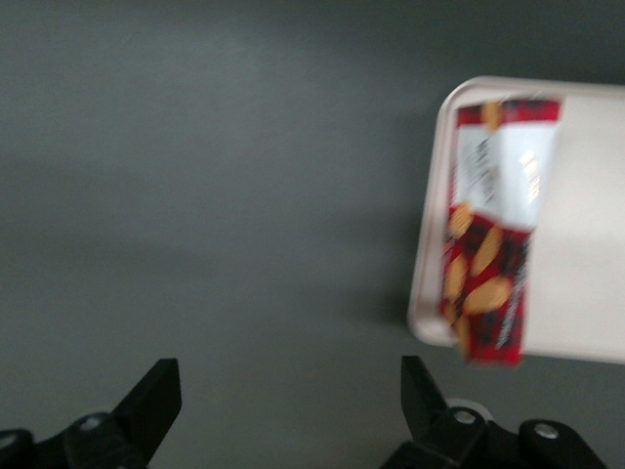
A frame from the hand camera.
[INFO] the spot at (221, 227) distance from viewpoint: 40 cm
[INFO] the spot at (545, 119) or the spot at (131, 237) in front: the spot at (545, 119)
[INFO] more distant of the spot at (90, 304) / the spot at (180, 88): the spot at (90, 304)
